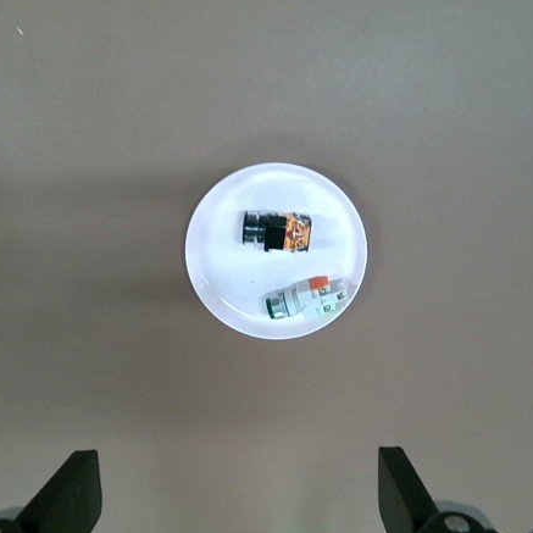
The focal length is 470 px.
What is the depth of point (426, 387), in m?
0.541
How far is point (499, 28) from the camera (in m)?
0.425
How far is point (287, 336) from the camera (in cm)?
50.9
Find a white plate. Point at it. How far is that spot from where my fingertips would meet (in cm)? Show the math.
Where the fingertips would meet: at (238, 456), depth ≈ 16.4 cm
White plate: at (233, 276), depth ≈ 50.4 cm
Ahead = object depth - fingertip depth = 50.4 - 16.4 = 34.0 cm
Right of the fingertips ≈ -2.8 cm
Down from the fingertips ≈ -6.9 cm
Straight-line distance = sqrt(ahead^2 + right^2 + down^2) = sqrt(34.0^2 + (-2.8)^2 + (-6.9)^2) = 34.8 cm
